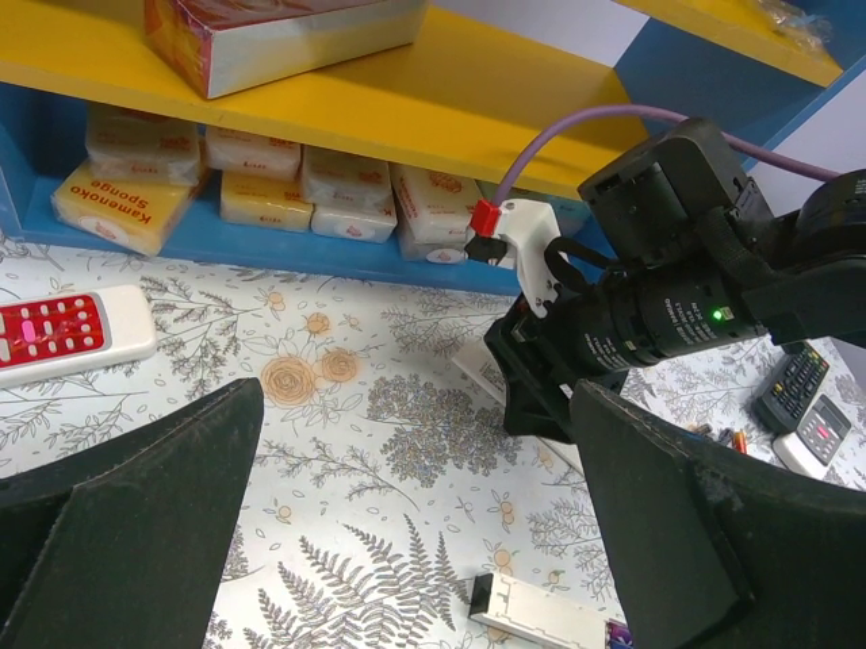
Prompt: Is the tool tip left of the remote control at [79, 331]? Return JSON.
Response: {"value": false}

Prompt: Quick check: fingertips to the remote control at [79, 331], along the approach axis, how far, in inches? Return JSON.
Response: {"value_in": 4.9}

